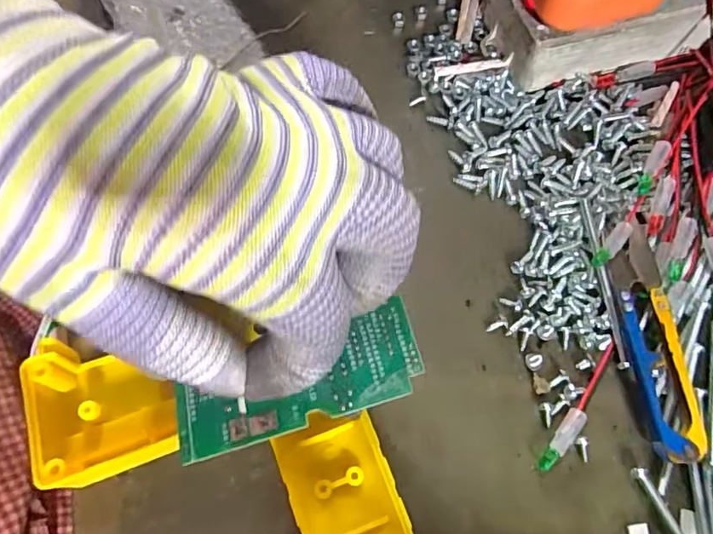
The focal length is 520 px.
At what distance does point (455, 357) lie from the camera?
0.685 ft

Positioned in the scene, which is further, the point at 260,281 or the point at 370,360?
the point at 370,360

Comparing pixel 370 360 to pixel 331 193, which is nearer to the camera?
pixel 331 193

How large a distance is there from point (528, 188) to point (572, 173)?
0.87 inches

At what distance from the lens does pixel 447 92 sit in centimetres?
25.6

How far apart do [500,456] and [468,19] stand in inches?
8.45

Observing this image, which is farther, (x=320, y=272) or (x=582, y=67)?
(x=582, y=67)

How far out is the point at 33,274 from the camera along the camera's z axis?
119 mm

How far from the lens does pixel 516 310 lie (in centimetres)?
21.7

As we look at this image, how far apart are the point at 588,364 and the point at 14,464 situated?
0.762ft

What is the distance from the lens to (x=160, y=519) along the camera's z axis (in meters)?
0.188

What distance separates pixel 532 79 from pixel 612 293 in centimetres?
10.9

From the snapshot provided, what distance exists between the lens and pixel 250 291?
123 mm

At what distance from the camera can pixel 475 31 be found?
26.9 centimetres

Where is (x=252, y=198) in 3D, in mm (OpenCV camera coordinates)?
(-24, -16, 120)

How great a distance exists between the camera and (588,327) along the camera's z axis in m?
0.215

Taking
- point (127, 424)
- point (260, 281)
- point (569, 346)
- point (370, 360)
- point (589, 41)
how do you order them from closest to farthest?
1. point (260, 281)
2. point (370, 360)
3. point (127, 424)
4. point (569, 346)
5. point (589, 41)

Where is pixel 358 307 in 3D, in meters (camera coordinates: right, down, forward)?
(0.001, 0.013, 0.161)

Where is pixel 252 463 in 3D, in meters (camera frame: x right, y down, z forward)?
(-0.038, 0.072, 0.193)

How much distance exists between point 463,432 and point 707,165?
0.171 metres

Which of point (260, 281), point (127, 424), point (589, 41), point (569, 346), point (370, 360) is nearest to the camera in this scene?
point (260, 281)

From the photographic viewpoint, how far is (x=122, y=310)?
133 millimetres

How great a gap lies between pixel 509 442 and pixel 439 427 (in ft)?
0.094
